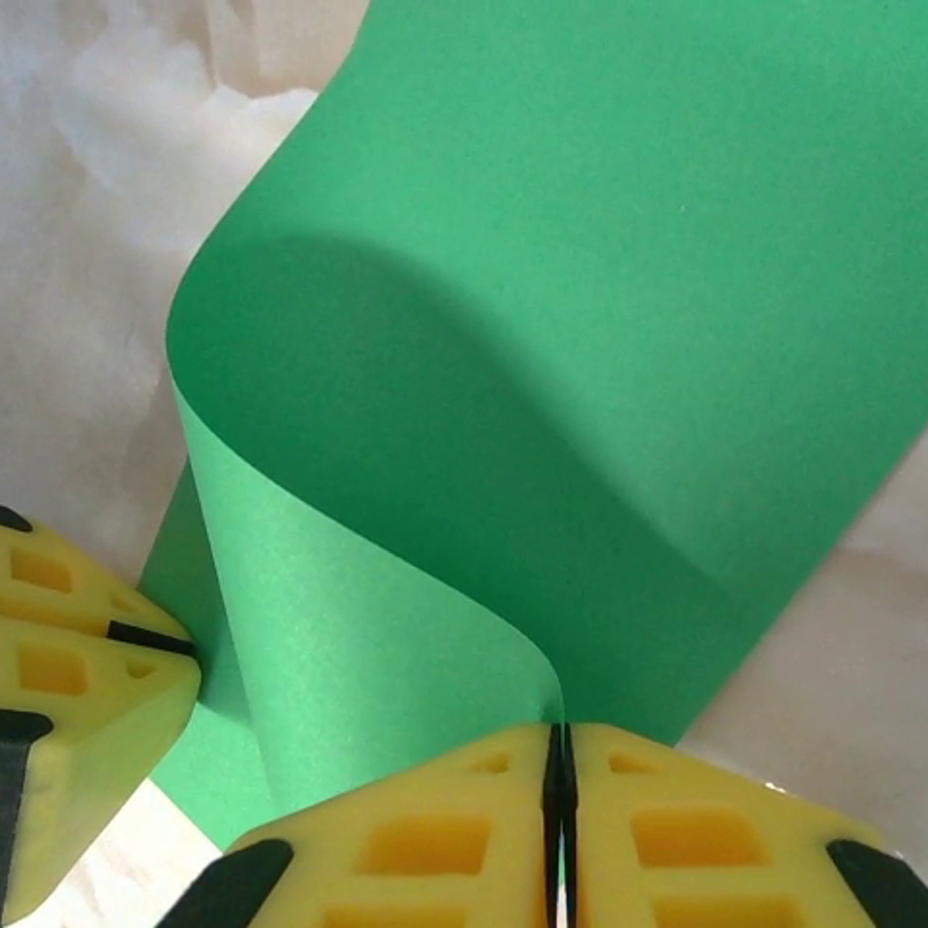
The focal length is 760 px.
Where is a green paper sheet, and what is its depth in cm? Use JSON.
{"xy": [594, 294], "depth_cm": 10.1}
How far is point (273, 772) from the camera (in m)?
0.116
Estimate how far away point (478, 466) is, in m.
0.110
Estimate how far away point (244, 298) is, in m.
0.121
